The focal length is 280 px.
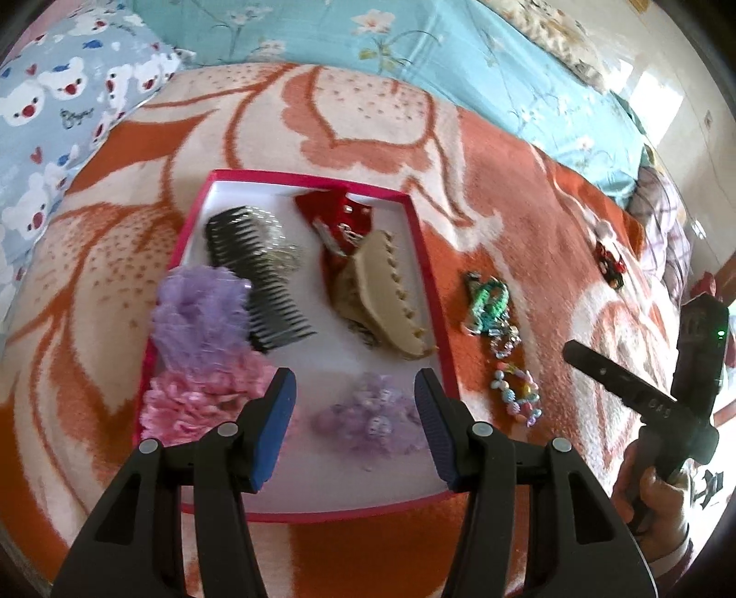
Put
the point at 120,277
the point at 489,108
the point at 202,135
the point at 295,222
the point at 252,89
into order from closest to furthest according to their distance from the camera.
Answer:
the point at 120,277 → the point at 295,222 → the point at 202,135 → the point at 252,89 → the point at 489,108

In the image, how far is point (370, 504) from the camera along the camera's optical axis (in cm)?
15.2

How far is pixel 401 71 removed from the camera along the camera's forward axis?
370mm

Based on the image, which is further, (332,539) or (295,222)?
(295,222)

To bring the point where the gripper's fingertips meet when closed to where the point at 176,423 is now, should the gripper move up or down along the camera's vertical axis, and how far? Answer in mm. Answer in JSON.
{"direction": "down", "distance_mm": 29}

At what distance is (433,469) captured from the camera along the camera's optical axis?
0.172 metres

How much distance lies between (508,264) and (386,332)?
0.777 feet

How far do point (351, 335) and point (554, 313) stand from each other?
26.6 cm

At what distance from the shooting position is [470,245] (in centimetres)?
33.9

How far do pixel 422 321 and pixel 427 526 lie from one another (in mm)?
165

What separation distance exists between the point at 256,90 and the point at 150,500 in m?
0.480

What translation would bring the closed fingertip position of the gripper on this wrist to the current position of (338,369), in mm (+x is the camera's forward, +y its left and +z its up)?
(70, 11, -14)

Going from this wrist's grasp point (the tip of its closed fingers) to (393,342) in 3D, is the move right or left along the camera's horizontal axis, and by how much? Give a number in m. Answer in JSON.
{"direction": "right", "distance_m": 0.027}

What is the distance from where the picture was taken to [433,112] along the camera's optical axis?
0.384 meters

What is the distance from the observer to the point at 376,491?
0.158m

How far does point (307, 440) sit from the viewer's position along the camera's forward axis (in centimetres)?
16.6

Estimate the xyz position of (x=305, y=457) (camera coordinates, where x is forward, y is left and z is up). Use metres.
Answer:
(0.160, 0.031, -0.100)

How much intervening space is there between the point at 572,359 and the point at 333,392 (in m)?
0.178

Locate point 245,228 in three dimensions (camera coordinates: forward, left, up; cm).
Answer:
(21.8, 8.9, 6.0)

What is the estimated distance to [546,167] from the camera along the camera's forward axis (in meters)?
0.458

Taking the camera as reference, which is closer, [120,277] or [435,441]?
[435,441]

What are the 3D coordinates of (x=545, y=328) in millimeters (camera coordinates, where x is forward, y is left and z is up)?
(277, -224, -32)

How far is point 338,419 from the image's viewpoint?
0.162 metres

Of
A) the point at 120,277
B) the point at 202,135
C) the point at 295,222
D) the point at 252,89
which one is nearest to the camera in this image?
the point at 120,277

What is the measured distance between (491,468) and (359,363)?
0.500 ft

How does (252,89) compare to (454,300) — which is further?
(252,89)

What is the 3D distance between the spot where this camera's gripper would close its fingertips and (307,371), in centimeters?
7.2
